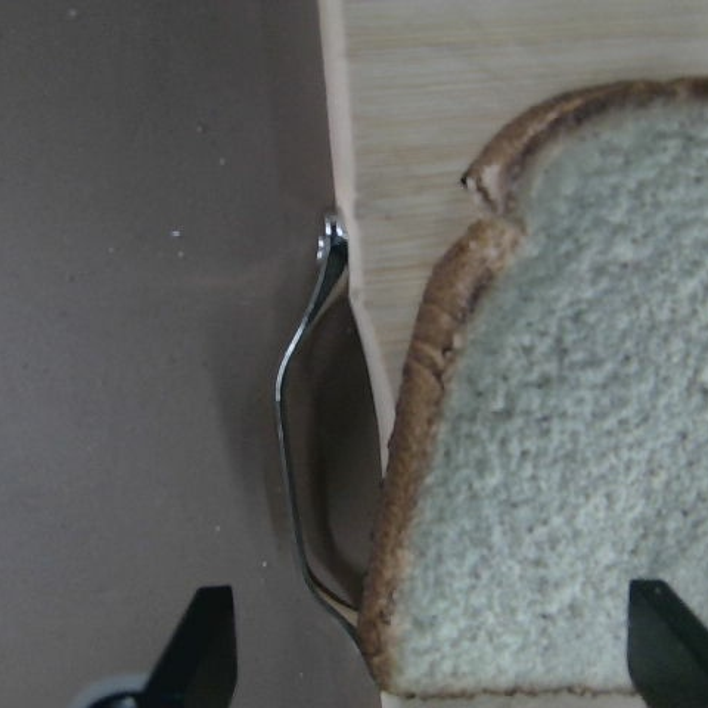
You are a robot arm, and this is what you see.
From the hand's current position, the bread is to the right.
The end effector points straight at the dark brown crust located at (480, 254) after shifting 0.7 centimeters to the right and 7.9 centimeters up.
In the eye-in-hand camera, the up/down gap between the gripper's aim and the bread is 4.8 centimeters up.
